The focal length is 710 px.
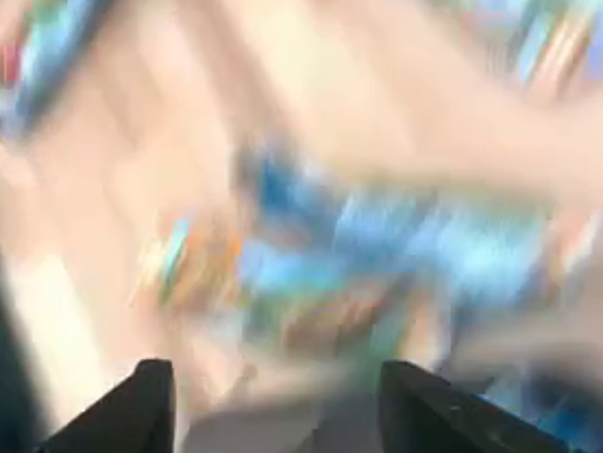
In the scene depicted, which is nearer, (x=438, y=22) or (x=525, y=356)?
(x=525, y=356)

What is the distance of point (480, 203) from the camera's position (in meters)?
0.272

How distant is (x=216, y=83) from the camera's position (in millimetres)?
326

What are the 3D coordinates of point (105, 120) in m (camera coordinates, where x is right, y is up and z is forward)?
(-0.100, 0.053, 0.352)

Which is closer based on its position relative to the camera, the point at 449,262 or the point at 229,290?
the point at 449,262

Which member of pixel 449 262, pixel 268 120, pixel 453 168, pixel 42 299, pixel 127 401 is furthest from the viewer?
pixel 42 299

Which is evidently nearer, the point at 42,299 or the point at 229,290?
the point at 229,290

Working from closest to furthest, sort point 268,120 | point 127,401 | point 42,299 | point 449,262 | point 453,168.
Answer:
point 127,401, point 449,262, point 453,168, point 268,120, point 42,299

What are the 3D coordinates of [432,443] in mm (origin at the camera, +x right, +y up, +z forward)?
(16, -27, 88)

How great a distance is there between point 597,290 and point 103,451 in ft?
0.718

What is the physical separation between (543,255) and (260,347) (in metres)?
0.119

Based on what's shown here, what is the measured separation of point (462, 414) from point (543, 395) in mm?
184

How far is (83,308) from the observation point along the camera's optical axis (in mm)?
347

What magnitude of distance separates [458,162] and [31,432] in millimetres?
254

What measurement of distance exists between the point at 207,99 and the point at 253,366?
12.4cm

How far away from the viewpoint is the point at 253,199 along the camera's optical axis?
0.923 ft

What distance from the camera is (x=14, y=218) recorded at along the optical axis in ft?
1.226

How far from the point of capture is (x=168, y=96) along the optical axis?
337 millimetres

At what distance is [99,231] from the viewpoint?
0.348 meters

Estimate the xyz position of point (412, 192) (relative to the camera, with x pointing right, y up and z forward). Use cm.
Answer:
(4.2, 1.3, 28.3)

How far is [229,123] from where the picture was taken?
32.1 centimetres

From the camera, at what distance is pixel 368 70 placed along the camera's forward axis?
29.6 cm
